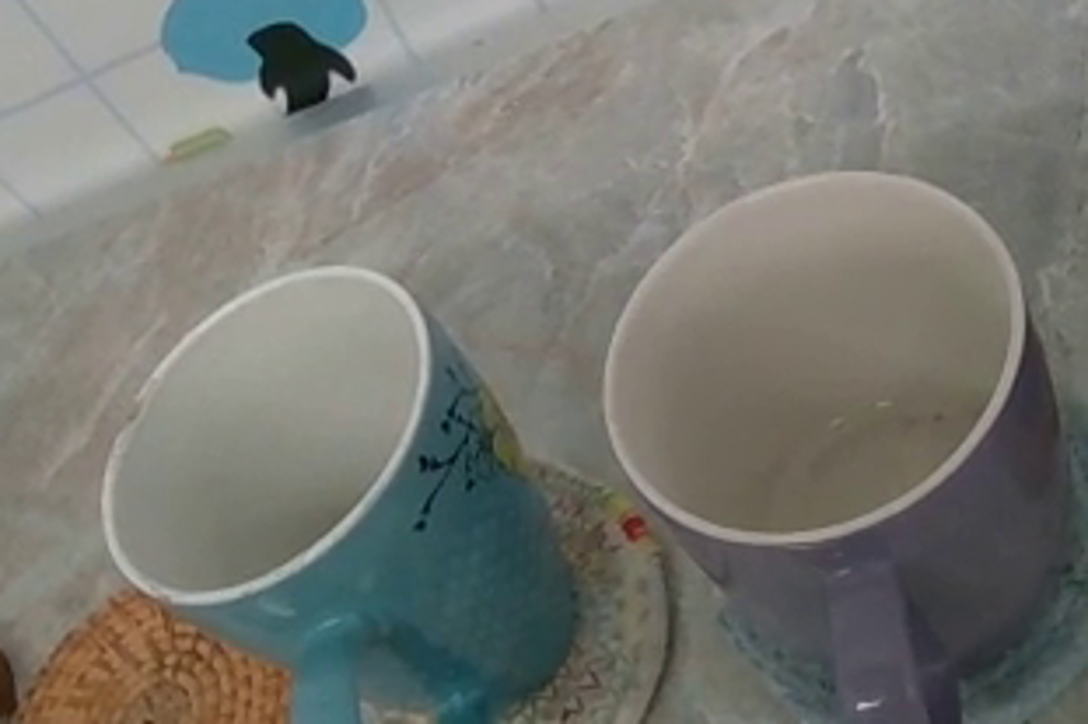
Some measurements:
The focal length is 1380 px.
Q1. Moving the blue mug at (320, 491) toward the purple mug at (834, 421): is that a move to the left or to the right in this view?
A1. right

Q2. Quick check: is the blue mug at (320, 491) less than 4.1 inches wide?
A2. yes

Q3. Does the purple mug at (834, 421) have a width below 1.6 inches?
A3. no

